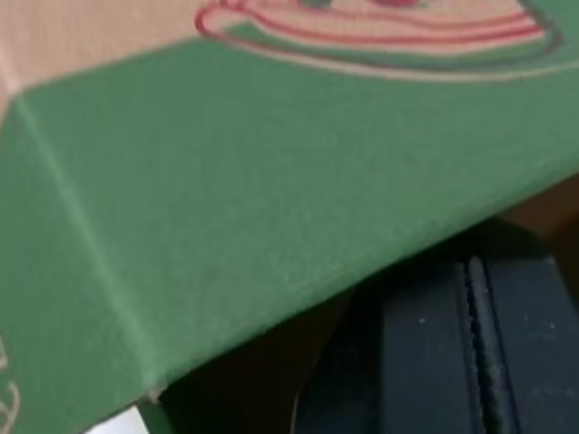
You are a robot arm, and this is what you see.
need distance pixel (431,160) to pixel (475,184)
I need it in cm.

My estimate is 0.6 cm.

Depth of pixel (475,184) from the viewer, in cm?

7.3 cm.

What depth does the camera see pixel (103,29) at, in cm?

I'd estimate 9.8 cm.

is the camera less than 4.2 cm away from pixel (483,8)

no

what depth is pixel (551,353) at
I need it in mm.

Pixel (551,353) sits about 66 mm away.

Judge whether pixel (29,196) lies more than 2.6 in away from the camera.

yes

